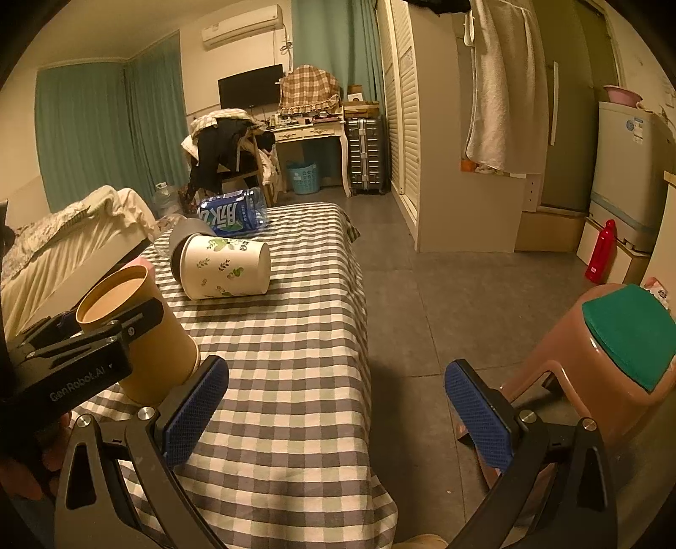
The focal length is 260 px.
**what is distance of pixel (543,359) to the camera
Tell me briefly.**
Around 311 mm.

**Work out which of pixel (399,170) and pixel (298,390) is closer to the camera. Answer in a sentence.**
That would be pixel (298,390).

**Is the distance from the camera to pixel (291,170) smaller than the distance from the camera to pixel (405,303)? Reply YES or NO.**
NO

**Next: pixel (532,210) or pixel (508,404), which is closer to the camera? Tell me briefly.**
Pixel (508,404), I think.

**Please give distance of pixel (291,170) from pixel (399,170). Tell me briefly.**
Estimated: 1103 mm.

